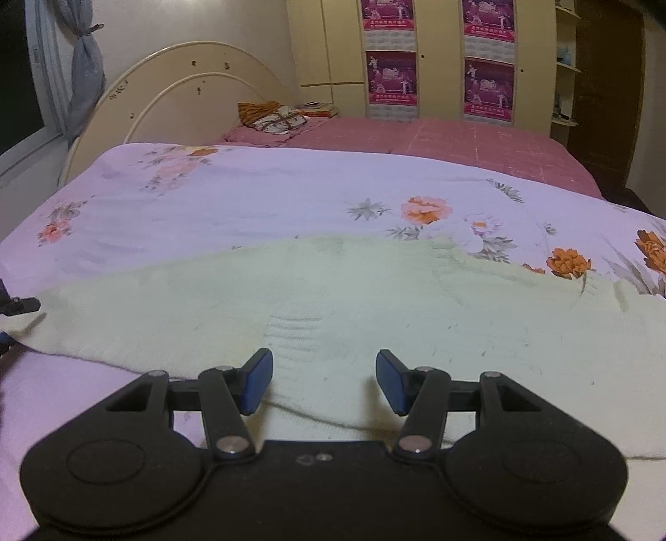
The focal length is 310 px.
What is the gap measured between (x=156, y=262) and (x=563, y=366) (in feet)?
1.225

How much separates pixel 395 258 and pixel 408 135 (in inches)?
53.78

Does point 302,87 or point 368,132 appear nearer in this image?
point 368,132

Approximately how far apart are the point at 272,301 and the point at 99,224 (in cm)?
34.9

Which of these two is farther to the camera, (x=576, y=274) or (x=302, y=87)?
(x=302, y=87)

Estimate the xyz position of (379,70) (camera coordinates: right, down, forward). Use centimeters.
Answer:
(40.3, -162.8, 192.3)

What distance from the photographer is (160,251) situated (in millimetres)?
310

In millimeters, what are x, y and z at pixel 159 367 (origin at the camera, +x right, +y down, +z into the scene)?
(-125, 62, 201)

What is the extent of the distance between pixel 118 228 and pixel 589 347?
1.755 feet

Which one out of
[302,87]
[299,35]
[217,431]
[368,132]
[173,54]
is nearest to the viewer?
[217,431]

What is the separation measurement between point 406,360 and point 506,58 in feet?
8.059

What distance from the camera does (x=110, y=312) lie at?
0.245 m

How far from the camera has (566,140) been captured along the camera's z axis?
1.895 m

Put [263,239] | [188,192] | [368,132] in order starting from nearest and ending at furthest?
1. [263,239]
2. [188,192]
3. [368,132]

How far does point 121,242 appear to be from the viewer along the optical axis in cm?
33.2

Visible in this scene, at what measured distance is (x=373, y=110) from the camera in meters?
2.171

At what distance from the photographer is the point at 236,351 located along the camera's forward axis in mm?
208

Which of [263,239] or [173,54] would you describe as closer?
[263,239]

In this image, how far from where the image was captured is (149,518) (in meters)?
0.032

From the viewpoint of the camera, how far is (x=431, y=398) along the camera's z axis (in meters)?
0.078

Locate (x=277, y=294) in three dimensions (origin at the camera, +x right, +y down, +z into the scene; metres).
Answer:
(-0.038, 0.007, 0.232)

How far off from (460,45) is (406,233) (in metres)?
2.269

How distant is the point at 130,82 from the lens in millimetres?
865
